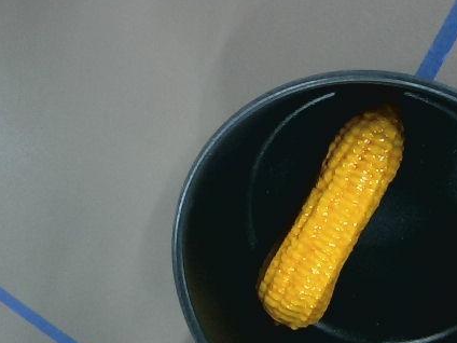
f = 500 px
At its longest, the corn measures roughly one hundred twenty-nine millimetres.
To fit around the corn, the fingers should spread thirty-one millimetres.
